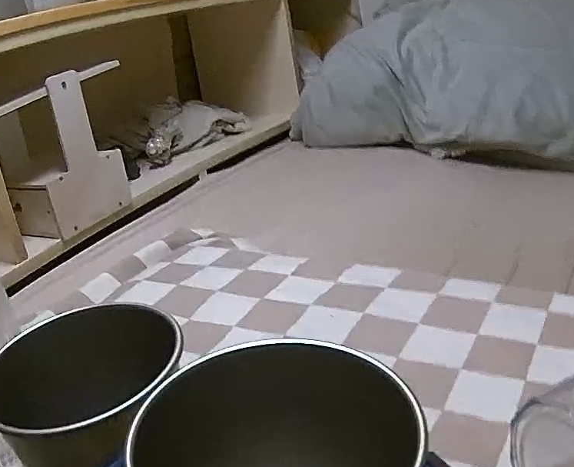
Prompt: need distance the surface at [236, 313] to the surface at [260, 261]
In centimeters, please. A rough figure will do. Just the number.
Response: 8

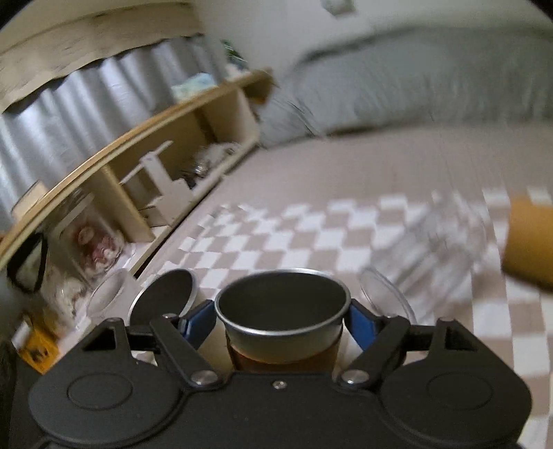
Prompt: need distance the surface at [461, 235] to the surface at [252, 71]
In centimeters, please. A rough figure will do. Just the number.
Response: 123

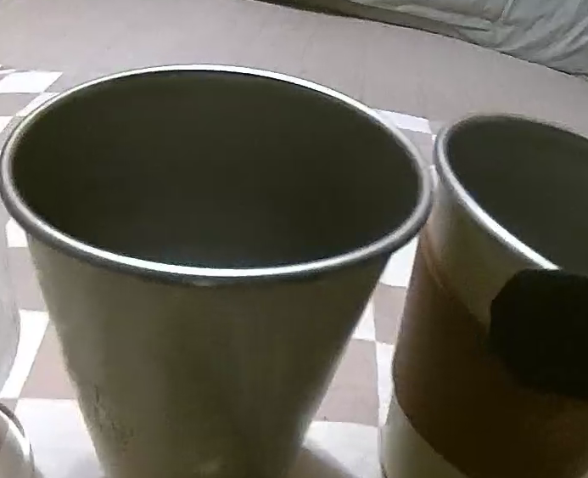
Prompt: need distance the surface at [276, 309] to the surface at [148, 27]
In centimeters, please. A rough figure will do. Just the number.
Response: 68

